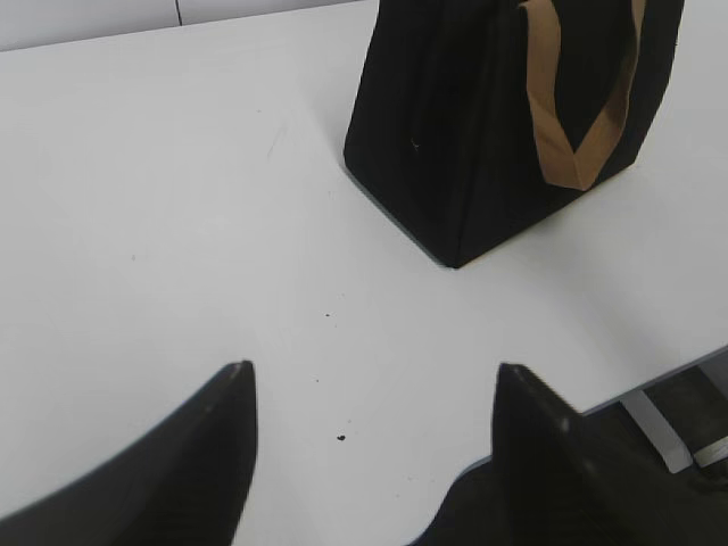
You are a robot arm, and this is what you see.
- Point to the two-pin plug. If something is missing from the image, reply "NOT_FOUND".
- NOT_FOUND
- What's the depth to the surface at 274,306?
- Approximately 0.413m.
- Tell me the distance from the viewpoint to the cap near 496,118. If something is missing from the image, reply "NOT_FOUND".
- NOT_FOUND
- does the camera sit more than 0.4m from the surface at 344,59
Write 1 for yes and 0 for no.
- 1
